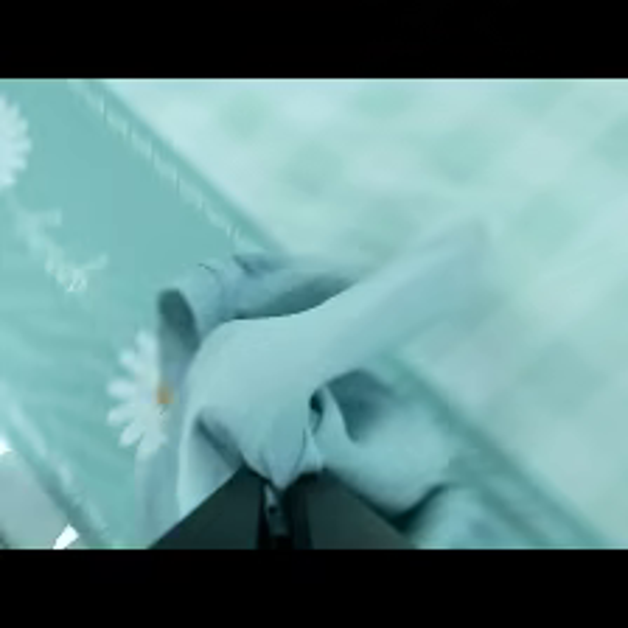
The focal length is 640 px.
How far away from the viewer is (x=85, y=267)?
20.46 inches

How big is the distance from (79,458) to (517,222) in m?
0.355

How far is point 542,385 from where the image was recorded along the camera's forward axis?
390 mm

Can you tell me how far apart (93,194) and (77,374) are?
0.150 metres

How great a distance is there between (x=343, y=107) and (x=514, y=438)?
26.8 cm

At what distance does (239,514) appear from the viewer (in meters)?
0.148

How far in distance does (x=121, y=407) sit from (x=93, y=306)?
0.283ft

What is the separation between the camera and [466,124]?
0.446 m

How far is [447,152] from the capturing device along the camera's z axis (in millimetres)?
445

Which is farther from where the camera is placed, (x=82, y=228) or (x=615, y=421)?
(x=82, y=228)

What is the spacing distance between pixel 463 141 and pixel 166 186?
0.741 ft

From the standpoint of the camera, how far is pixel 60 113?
0.565 m

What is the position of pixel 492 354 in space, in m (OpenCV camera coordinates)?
(0.138, 0.004, 0.403)

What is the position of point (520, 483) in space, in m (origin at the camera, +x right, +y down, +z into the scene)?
(0.148, 0.080, 0.384)

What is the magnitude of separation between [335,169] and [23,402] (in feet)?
0.999

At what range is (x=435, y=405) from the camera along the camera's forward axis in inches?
15.93

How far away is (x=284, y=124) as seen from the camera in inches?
19.38

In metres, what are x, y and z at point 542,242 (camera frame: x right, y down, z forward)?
(0.172, -0.068, 0.410)

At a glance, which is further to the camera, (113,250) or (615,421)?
(113,250)

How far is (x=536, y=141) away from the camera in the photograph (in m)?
0.429
